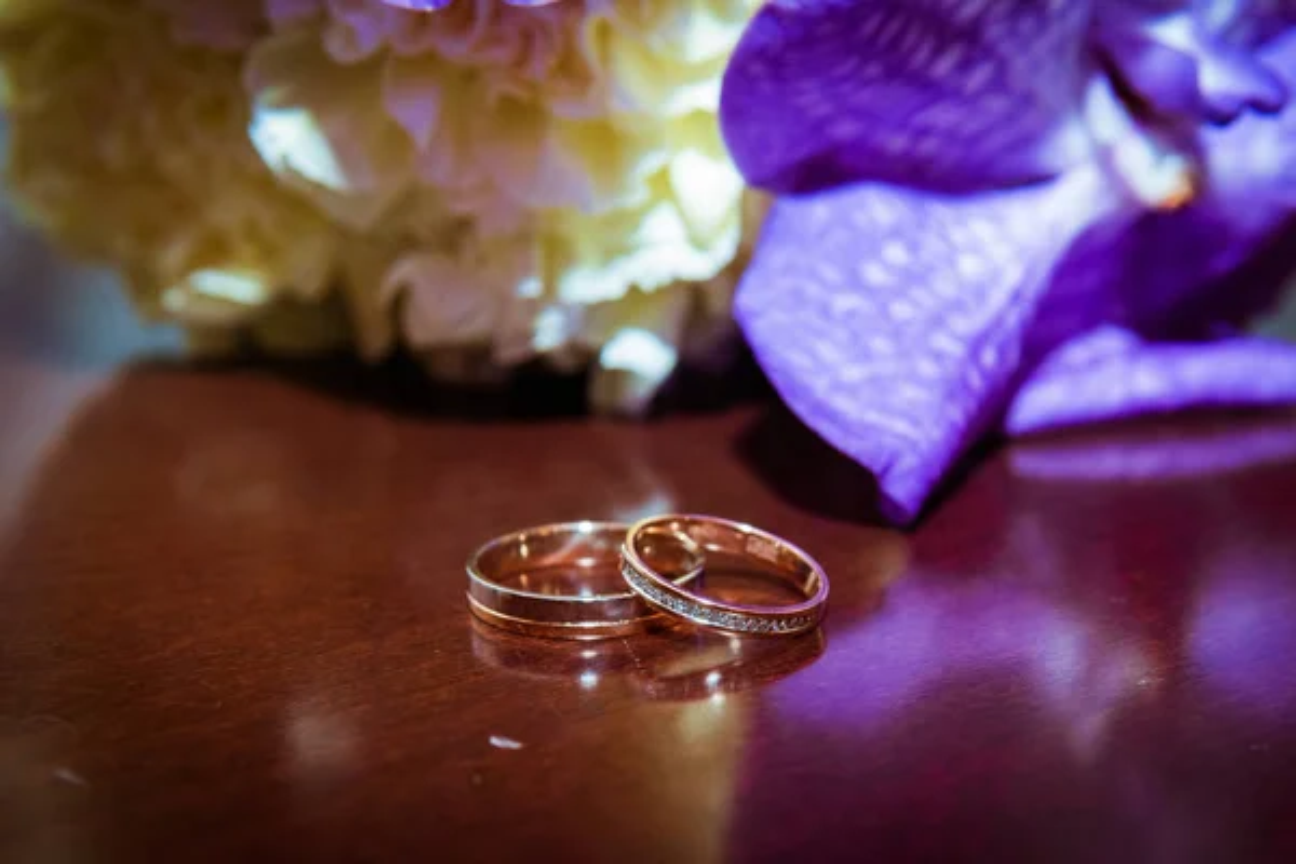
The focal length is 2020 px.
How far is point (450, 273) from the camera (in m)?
0.22
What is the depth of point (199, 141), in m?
0.23
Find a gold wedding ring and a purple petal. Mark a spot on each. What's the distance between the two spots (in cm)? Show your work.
Gold wedding ring: at (571, 579), depth ≈ 18.6 cm
Purple petal: at (906, 314), depth ≈ 20.3 cm
Gap in the image plane ≈ 4.2 cm
Depth gap = 20.3 - 18.6 = 1.7 cm
Distance = √(gap in the image plane² + depth gap²) = √(4.2² + 1.7²) = 4.5 cm
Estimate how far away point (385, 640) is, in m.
0.17
